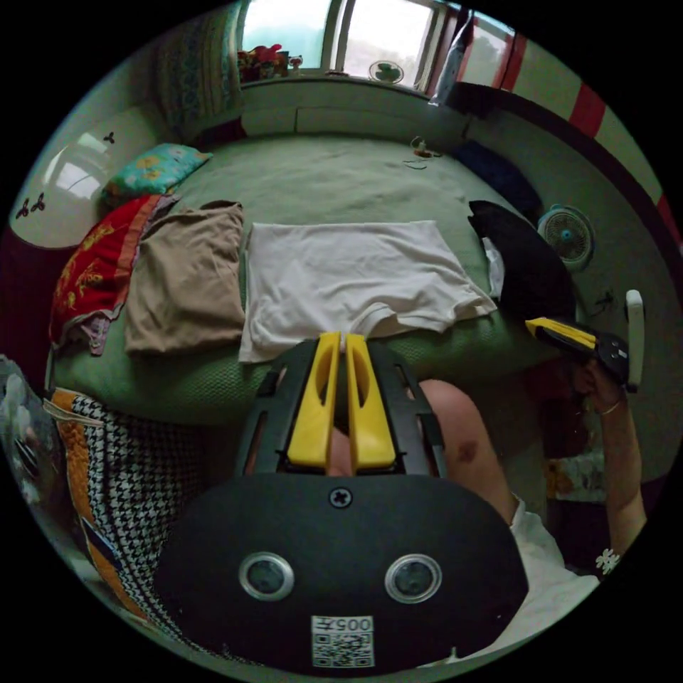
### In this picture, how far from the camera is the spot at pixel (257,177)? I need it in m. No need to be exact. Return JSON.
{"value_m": 0.57}

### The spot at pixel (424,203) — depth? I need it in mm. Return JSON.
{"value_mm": 566}

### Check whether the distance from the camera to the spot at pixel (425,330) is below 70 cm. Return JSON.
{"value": true}

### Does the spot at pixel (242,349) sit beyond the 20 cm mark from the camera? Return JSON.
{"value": true}

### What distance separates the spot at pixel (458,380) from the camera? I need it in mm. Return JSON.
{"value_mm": 410}

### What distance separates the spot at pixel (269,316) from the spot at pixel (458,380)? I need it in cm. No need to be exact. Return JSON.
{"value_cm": 42}

